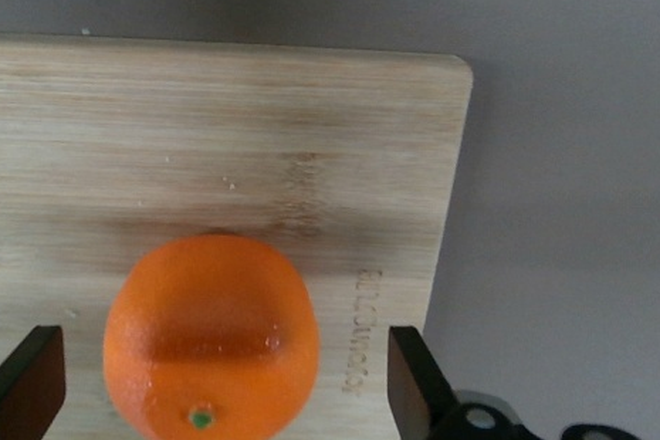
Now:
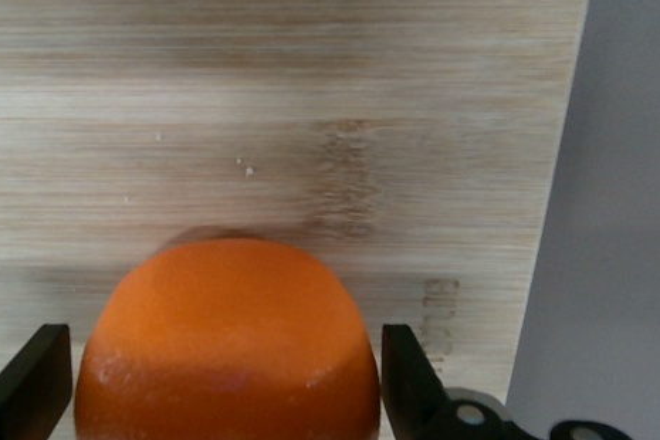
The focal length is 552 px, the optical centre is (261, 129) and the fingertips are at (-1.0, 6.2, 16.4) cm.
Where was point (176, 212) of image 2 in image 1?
[176, 214]
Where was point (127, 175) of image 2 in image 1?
[141, 185]
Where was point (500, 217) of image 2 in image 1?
[412, 226]
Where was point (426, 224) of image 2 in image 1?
[359, 229]
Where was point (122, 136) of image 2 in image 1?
[140, 158]
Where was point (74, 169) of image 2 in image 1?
[102, 180]
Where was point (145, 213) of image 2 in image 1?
[153, 214]
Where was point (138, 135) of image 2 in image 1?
[152, 157]
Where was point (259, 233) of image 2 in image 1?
[237, 231]
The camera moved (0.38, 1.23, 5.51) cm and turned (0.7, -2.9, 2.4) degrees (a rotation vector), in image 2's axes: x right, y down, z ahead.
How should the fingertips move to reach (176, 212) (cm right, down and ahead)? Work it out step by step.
Match in image 1: (176, 214)
Lens distortion: small
Corrected for the turn = (176, 214) rotated by (-0.7, 2.9, -2.4) degrees = (208, 223)
Disparity in x = 208 - 176 = 32 px
Pixels from centre = 208 - 261 = -53 px
Depth = (focal length · move right - pixels from centre · move ahead) / disparity = (552 · 0.38 - (-53) · 5.51) / 32 = (209.76 - (-292.03)) / 32 = 501.79 / 32 = 15.7 cm
Right of the camera = (x - centre x) · depth / focal length = (176 - 261) · 15.7 / 552 = -2.4 cm
Down from the camera = (y - centre y) · depth / focal length = (212 - 129) · 15.7 / 552 = 2.4 cm
From the fingertips = (right, down, depth) - fingertips = (-2.4, 2.4, 15.7) - (-1.0, 6.2, 16.4) = (-1.4, -3.8, -0.7) cm
Between the fingers? no
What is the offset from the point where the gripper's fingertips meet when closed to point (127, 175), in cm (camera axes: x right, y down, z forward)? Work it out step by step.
Match in image 1: (141, 185)
Lens distortion: small
Corrected for the turn = (141, 185) rotated by (-0.7, 2.9, -2.4) degrees = (172, 196)
Disparity in x = 172 - 127 = 45 px
Pixels from centre = 172 - 261 = -89 px
Depth = (focal length · move right - pixels from centre · move ahead) / disparity = (552 · 0.38 - (-89) · 5.51) / 45 = (209.76 - (-490.39)) / 45 = 700.15 / 45 = 15.6 cm
Right of the camera = (x - centre x) · depth / focal length = (127 - 261) · 15.6 / 552 = -3.8 cm
Down from the camera = (y - centre y) · depth / focal length = (175 - 129) · 15.6 / 552 = 1.3 cm
From the fingertips = (right, down, depth) - fingertips = (-3.8, 1.3, 15.6) - (-1.0, 6.2, 16.4) = (-2.8, -4.9, -0.8) cm
Between the fingers? no
